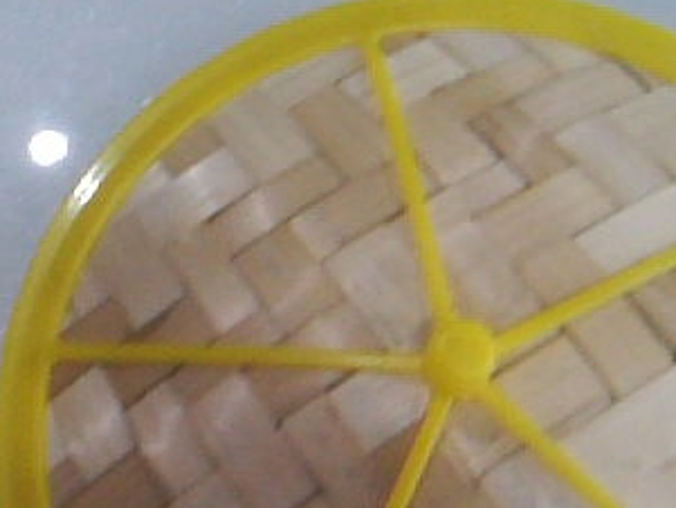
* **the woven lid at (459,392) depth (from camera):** 238 millimeters
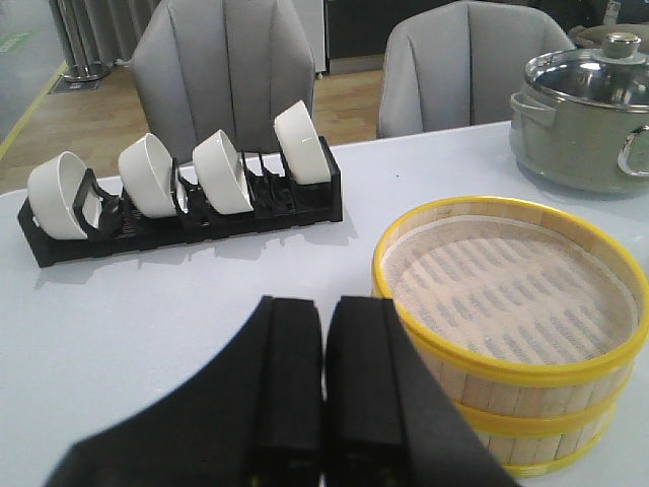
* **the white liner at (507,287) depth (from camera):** 446 millimeters
